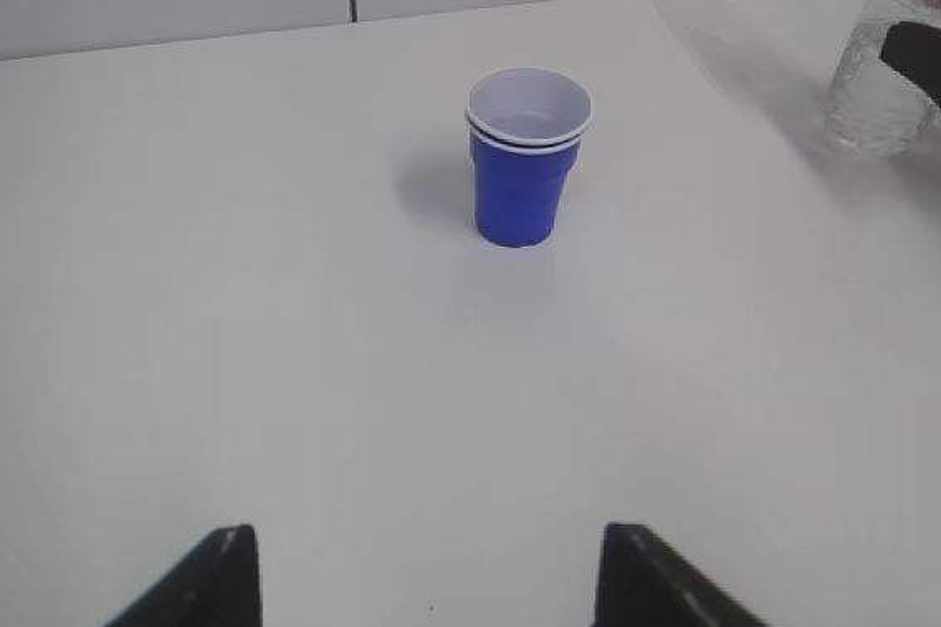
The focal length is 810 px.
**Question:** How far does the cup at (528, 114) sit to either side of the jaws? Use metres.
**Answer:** 0.064 right

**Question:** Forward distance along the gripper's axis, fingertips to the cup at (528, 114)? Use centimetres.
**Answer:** 40.9

